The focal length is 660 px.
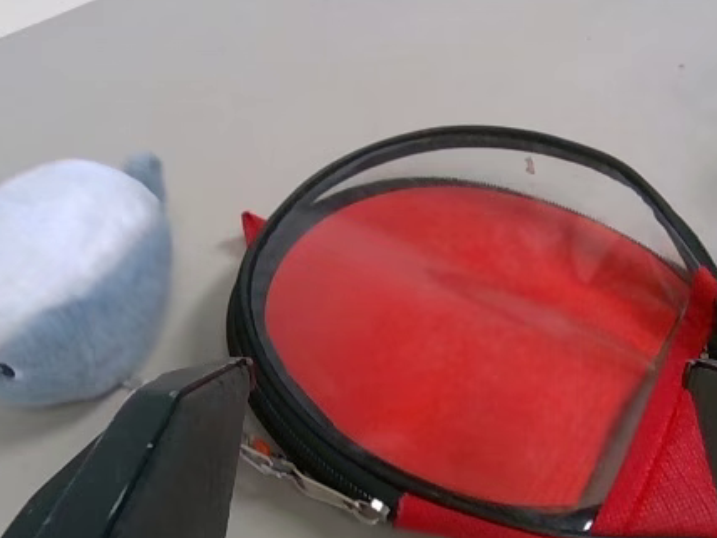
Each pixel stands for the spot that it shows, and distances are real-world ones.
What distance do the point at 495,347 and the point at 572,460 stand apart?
4.4 centimetres

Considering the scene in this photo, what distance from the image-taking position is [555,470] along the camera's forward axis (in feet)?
0.585

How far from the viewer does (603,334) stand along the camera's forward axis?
21.5 centimetres

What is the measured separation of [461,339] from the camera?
0.210m

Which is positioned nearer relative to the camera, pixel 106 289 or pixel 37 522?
pixel 37 522

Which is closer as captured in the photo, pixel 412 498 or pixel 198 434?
pixel 198 434

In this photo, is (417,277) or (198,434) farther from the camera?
(417,277)

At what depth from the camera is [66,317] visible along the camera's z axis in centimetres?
18.8

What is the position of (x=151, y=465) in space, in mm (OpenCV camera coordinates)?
(-21, 20, 67)

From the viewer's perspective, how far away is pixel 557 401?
19.5 cm

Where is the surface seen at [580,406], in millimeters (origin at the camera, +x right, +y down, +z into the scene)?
(68, 42, 195)

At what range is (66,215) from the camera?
0.648 ft

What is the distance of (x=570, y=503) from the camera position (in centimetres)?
17.0

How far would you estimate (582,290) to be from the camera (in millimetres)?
228

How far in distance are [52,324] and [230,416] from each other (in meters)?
0.113

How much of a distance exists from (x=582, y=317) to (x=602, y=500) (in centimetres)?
6.8

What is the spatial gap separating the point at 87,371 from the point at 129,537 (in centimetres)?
14.7

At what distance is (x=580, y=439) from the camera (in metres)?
0.186

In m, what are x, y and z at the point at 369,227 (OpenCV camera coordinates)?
(0.004, -0.015, 0.239)

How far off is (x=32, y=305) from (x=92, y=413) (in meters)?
0.039
